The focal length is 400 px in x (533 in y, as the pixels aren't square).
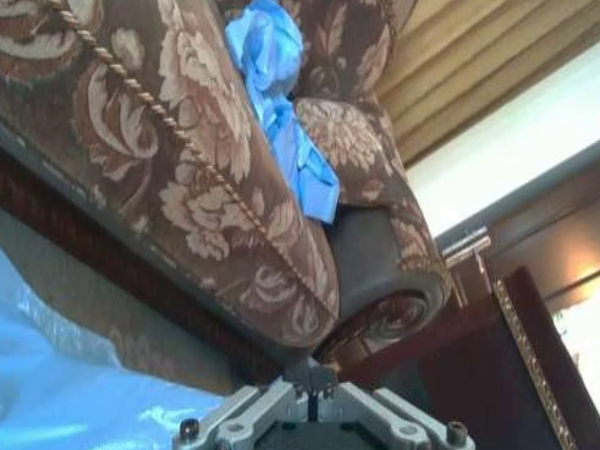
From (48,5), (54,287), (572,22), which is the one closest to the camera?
(48,5)

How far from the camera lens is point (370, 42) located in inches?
56.41

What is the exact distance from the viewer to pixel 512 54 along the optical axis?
279.9cm

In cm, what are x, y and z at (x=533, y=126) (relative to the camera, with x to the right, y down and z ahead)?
(131.0, -41.4, 227.5)

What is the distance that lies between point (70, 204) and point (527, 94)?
246.7 centimetres

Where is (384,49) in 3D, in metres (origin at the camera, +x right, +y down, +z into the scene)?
(0.310, -0.485, 1.492)

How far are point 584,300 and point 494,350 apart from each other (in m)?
2.586

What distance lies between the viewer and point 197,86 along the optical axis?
0.669m

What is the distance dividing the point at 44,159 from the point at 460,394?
0.627 metres

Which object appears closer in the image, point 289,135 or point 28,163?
point 28,163

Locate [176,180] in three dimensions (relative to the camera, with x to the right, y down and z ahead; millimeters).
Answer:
(-208, -56, 663)

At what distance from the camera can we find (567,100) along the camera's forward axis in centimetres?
222.7

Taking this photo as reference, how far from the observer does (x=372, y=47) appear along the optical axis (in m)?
1.444

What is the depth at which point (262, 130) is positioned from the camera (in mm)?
957

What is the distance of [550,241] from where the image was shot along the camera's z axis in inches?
90.08

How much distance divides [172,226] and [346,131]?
70.8 centimetres

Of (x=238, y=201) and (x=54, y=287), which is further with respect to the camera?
(x=54, y=287)

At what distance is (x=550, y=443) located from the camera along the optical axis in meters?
0.450

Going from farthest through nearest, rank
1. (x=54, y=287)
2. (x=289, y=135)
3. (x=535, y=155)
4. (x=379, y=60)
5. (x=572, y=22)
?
(x=572, y=22) > (x=535, y=155) > (x=379, y=60) > (x=289, y=135) > (x=54, y=287)

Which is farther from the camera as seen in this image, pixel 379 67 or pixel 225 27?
pixel 379 67

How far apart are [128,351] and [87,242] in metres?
0.263

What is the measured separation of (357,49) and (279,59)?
433 millimetres

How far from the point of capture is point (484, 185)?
91.28 inches
